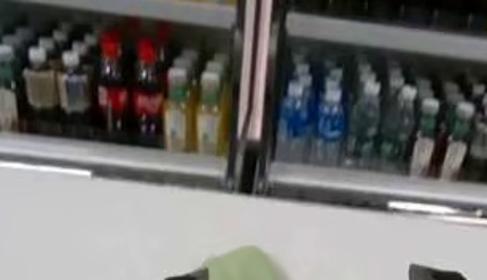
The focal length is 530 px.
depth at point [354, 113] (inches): 45.0
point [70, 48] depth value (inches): 50.3
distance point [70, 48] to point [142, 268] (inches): 43.1
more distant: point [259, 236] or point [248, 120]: point [248, 120]
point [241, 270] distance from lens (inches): 10.5
